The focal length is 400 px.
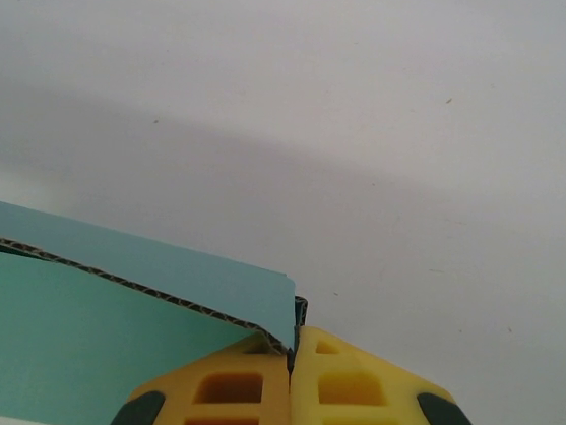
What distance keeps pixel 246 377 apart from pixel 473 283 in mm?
188

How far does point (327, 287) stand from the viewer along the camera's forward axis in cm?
21.8

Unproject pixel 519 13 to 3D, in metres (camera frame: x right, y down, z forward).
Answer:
(0.183, -0.154, 0.297)

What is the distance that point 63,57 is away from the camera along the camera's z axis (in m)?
0.26

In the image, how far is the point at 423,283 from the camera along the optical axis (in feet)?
0.72

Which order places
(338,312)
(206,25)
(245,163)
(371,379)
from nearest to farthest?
1. (371,379)
2. (338,312)
3. (245,163)
4. (206,25)

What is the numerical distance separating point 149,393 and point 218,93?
0.727 feet

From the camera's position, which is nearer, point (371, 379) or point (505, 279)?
point (371, 379)

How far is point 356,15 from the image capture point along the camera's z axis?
288 millimetres

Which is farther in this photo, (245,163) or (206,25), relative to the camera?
(206,25)

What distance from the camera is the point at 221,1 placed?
28.6 cm

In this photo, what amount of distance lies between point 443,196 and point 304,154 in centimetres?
8.9

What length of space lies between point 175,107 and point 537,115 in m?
0.24

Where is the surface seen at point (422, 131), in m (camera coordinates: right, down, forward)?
(0.091, -0.053, 0.256)

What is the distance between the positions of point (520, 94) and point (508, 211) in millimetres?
93

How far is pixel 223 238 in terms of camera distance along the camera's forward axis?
0.23m

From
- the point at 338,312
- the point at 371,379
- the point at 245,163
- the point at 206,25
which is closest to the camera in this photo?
the point at 371,379

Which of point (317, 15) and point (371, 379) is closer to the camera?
point (371, 379)

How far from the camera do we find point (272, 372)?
0.07m

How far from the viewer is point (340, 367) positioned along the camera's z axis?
0.07m

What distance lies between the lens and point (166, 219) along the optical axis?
22.7 centimetres

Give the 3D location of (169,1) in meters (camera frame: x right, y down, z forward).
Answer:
(-0.082, -0.153, 0.284)

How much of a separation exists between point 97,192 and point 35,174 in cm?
3.9
